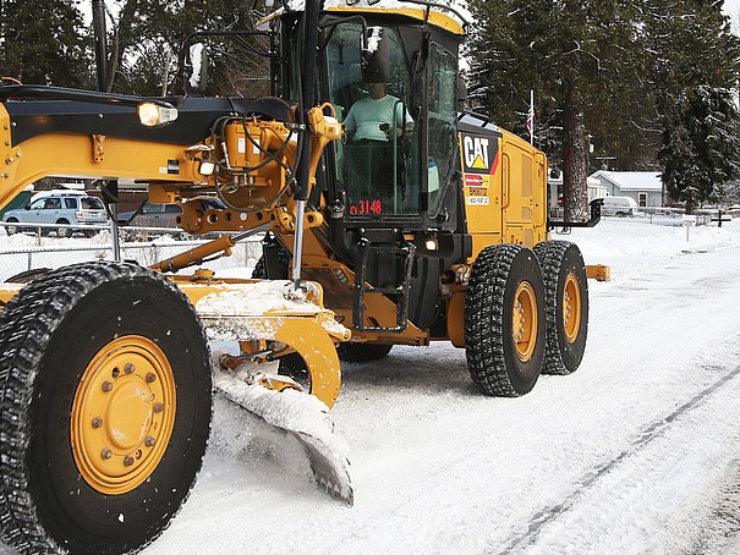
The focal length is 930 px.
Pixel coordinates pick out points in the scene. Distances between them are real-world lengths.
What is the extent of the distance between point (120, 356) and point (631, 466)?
3.01 m

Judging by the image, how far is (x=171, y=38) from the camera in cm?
2636

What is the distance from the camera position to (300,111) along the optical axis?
529 centimetres

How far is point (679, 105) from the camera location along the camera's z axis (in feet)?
92.4

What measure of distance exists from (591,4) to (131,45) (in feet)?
45.2

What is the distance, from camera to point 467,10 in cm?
2777

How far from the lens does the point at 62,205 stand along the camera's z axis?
31.8m

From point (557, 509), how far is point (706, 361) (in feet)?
15.3

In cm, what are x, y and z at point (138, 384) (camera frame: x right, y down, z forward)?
(-89, 41, 358)

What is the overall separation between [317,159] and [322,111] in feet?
0.98

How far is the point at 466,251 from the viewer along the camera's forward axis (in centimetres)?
725

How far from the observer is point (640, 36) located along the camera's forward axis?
26886 millimetres

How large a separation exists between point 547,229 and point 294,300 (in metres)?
5.07

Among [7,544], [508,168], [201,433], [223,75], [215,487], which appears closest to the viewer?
[7,544]

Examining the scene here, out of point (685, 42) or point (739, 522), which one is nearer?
point (739, 522)

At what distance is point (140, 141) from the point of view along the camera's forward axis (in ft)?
14.2

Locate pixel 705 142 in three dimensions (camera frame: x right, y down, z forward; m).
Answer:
(17.81, -7.23, 49.46)

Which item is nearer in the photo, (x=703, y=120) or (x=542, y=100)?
(x=542, y=100)

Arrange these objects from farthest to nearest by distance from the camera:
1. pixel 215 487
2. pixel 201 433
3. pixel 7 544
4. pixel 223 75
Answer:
pixel 223 75 → pixel 215 487 → pixel 201 433 → pixel 7 544

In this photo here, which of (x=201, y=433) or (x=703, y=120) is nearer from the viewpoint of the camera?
(x=201, y=433)

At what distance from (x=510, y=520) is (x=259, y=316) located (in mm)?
1539

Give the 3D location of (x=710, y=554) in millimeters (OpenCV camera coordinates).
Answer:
(1414, 1147, 4004)

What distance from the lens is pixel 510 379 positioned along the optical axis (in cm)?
686
